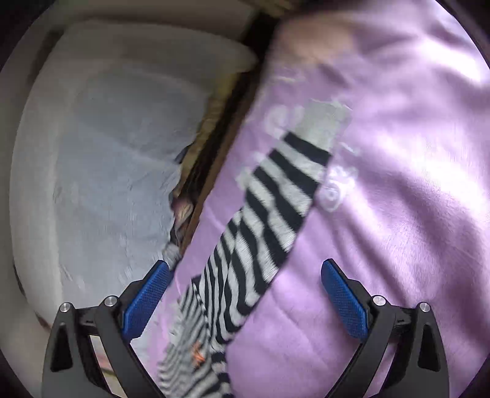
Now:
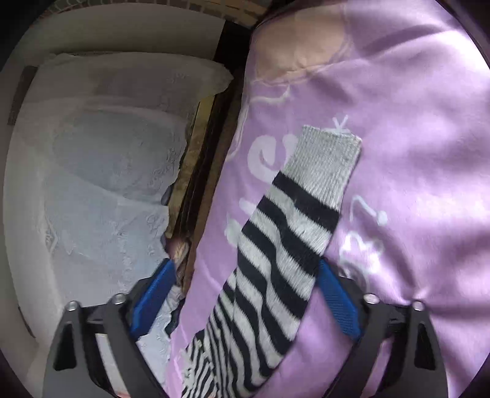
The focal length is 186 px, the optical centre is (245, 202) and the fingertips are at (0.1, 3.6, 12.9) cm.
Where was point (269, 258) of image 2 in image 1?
[272, 193]
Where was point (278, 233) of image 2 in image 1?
[282, 171]
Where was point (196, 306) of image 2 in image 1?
[196, 253]
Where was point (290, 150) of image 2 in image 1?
[299, 116]
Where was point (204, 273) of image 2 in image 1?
[209, 218]
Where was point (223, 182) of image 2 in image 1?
[239, 139]
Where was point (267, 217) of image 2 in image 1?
[274, 163]
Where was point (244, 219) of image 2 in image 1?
[254, 165]
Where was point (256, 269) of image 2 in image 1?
[260, 203]
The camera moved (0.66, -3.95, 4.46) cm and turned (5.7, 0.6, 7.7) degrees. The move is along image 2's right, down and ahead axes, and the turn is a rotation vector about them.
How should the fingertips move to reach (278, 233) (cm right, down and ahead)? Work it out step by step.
In image 1: (282, 171)
Lens distortion: small
Corrected for the turn = (282, 171) rotated by (-5.7, -0.6, -7.7) degrees = (276, 185)
Parallax in y = 185 - 233 = -48 px
Pixels from centre = 185 - 202 = -17 px
Depth = (focal length * move down - pixels from centre * move ahead) / parallax = (186 * (-3.95) - (-17) * 4.46) / (-48) = (-734.7 - (-75.82)) / (-48) = -658.88 / (-48) = 13.7 cm
Right of the camera = (x - centre x) * depth / focal length = (278 - 245) * 13.7 / 186 = 2.4 cm
Down from the camera = (y - centre y) * depth / focal length = (233 - 202) * 13.7 / 186 = 2.3 cm
From the fingertips = (right, down, depth) - fingertips = (2.4, 2.3, 13.7) - (0.1, 3.6, 12.9) = (2.3, -1.3, 0.8) cm
Between the fingers? maybe
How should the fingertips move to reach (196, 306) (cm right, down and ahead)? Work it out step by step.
In image 1: (196, 253)
Lens distortion: too large to triangulate
Depth: about 29.7 cm
Right of the camera: about -9.1 cm
Down from the camera: about 19.3 cm
From the fingertips = (right, down, depth) - fingertips = (-9.1, 19.3, 29.7) - (0.1, 3.6, 12.9) = (-9.2, 15.7, 16.8) cm
Between the fingers? no
